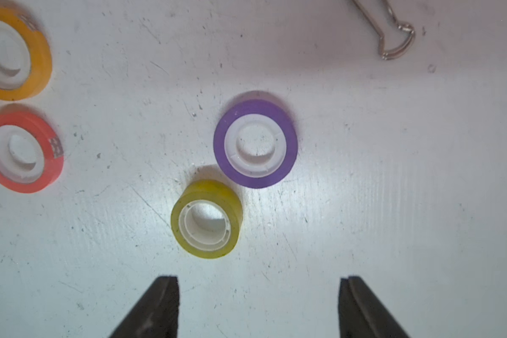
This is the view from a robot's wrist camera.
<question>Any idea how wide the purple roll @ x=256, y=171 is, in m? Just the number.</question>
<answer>0.055</answer>
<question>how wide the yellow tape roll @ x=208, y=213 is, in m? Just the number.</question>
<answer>0.045</answer>
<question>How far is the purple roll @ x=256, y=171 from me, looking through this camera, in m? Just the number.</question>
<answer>0.194</answer>
